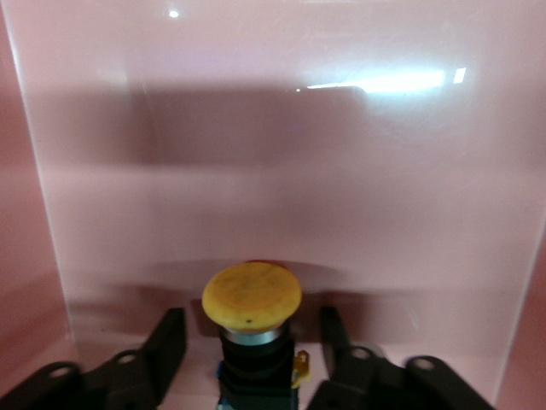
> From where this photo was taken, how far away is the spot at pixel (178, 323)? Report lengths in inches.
6
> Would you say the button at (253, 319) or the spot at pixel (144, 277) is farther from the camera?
spot at pixel (144, 277)
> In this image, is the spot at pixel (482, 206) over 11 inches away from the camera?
No.
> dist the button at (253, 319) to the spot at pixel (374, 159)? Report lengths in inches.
3
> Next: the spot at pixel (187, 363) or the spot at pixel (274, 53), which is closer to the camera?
spot at pixel (274, 53)
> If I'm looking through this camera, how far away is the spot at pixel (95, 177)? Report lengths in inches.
6
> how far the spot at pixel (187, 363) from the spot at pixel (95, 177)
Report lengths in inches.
4
